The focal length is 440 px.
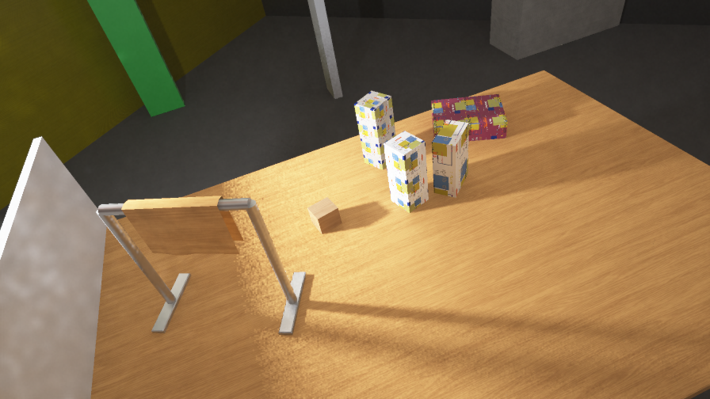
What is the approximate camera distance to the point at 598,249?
0.966 m

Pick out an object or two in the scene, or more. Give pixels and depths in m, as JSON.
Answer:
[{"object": "box", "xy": [474, 112], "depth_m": 1.319}]

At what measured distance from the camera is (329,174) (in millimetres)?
1308

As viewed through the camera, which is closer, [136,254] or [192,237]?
[192,237]

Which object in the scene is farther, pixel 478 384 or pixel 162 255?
pixel 162 255

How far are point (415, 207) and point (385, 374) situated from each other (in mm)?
448

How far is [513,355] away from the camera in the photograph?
32.43 inches

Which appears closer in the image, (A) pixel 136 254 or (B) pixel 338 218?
(A) pixel 136 254

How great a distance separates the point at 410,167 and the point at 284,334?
474 millimetres

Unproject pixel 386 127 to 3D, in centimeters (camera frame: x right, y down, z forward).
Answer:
(8.7, -20.1, 121.8)

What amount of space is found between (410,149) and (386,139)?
228mm

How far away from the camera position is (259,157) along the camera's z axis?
9.096 ft

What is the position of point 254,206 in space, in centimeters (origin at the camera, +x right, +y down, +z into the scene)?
(-17.7, 1.2, 77.4)

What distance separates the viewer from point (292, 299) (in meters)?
0.962

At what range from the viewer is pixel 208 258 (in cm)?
113.3

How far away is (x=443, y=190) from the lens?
115.6 centimetres

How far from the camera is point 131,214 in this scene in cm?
81.1

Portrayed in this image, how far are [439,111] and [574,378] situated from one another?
835 mm
